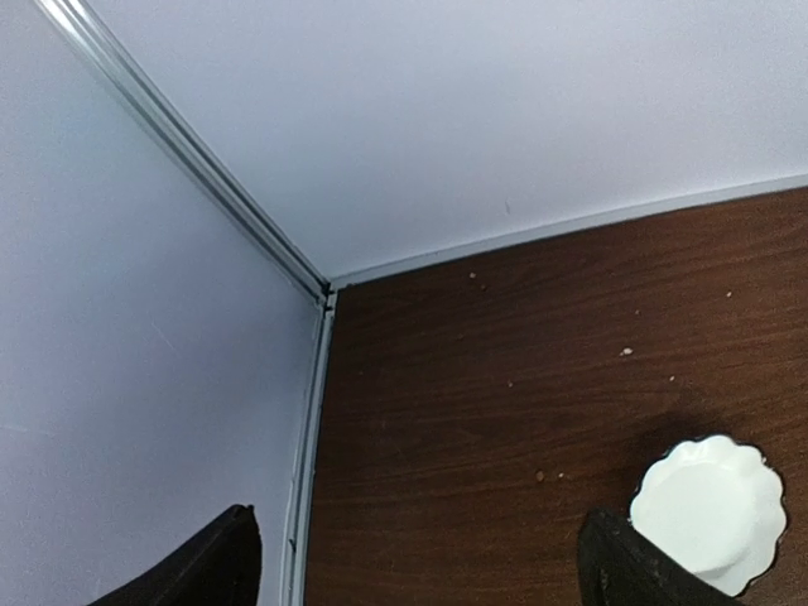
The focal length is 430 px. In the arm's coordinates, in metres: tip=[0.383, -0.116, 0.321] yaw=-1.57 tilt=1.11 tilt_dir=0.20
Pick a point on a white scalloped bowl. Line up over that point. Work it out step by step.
White scalloped bowl: at (708, 501)
Spot straight below the gripper: (546, 571)
Offset right in the image ≈ 0.145 m
Offset up in the image ≈ 0.029 m
Image right, in the arm's axes = (cos(yaw), sin(yaw)) = (cos(-1.57), sin(-1.57)) = (0.001, -1.000)
Image up, in the arm's axes = (-sin(yaw), cos(yaw)) = (1.000, 0.001)
Move = offset right × image right + offset up × image up = 0.145 × (0.001, -1.000) + 0.029 × (1.000, 0.001) = (0.029, -0.145) m
Goal = tip + move = (0.383, -0.116) + (0.029, -0.145) = (0.412, -0.261) m
Length of the move = √(0.029² + (-0.145)²) = 0.148 m
Lined up before moving (within 0.02 m)? 0.148 ≥ 0.02, so no
